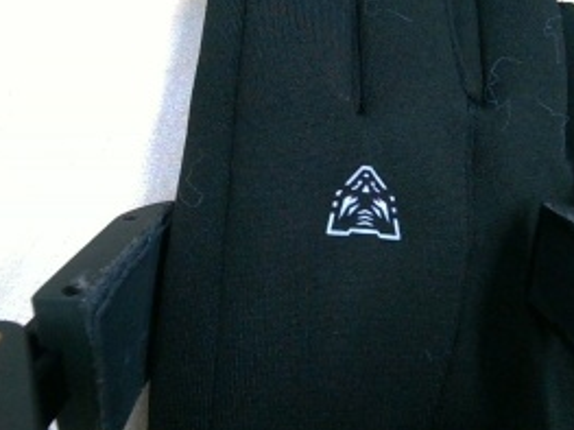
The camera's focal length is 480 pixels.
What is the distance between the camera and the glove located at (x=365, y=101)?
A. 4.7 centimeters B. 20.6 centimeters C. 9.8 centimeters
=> C
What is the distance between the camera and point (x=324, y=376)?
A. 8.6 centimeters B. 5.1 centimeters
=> A
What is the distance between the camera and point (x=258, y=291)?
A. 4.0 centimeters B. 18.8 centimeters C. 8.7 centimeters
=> C
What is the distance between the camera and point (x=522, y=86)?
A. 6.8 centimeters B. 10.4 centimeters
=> B
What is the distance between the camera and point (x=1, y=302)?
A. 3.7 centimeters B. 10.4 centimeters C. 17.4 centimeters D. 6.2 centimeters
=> B
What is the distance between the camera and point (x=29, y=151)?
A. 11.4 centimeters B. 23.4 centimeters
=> A
